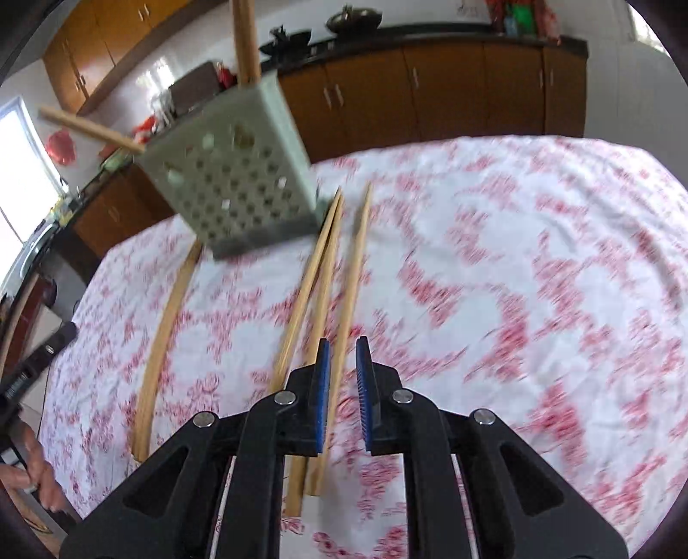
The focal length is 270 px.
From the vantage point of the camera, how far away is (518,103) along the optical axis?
923mm

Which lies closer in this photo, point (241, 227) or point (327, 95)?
point (241, 227)

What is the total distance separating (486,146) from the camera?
263 millimetres

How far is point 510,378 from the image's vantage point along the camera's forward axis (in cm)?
11.4

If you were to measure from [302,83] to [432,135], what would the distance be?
0.691 meters

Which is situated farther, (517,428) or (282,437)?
(517,428)

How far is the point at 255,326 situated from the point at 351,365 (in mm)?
80

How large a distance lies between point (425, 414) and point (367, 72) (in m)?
1.304

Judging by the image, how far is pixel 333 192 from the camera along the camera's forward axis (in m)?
0.269

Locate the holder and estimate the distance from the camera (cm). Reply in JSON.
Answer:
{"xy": [232, 181], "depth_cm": 18.6}

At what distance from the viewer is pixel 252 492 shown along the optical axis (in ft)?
0.138

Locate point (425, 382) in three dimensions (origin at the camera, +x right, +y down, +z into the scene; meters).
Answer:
(0.043, 0.055, 0.129)

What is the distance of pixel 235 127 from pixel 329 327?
15.1 centimetres

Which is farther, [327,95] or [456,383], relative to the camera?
[327,95]

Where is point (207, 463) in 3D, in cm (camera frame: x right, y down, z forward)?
(-3.6, 4.8, 5.0)

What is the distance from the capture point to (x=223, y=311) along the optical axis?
0.671 ft

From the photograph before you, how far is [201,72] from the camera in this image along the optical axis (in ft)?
3.895

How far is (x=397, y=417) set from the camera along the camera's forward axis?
7.2cm
